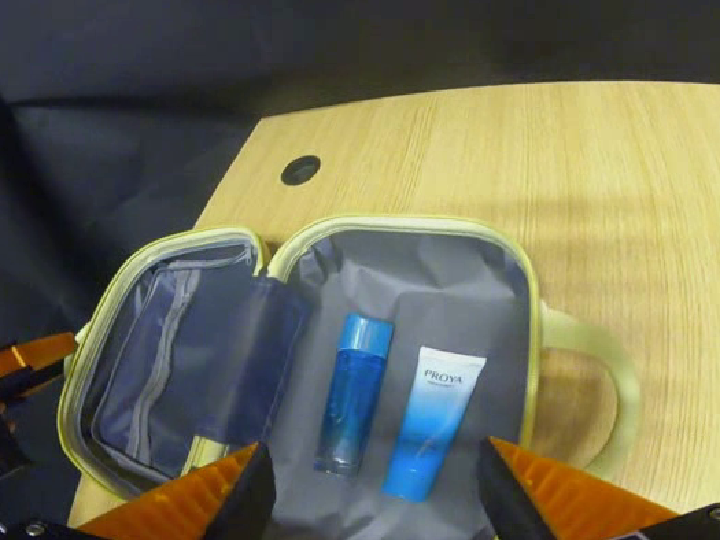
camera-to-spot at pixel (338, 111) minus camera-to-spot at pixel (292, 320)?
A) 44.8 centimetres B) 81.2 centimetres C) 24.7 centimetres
C) 24.7 centimetres
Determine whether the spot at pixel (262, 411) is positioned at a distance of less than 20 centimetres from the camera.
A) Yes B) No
B) No
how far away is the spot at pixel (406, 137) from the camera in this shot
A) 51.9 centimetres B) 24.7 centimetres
A) 51.9 centimetres
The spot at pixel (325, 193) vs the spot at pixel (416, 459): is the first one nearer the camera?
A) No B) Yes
A) No
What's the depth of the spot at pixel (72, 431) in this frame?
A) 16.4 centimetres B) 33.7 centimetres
B) 33.7 centimetres
